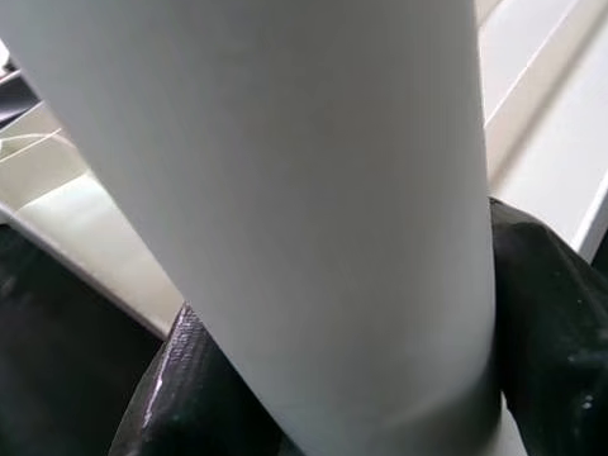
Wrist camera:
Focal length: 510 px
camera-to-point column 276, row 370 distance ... 0.058 m
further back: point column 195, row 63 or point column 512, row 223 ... point column 512, row 223
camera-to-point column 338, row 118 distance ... 0.050 m
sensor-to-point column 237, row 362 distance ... 0.060 m
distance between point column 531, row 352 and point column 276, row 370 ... 0.029 m
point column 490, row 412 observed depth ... 0.068 m
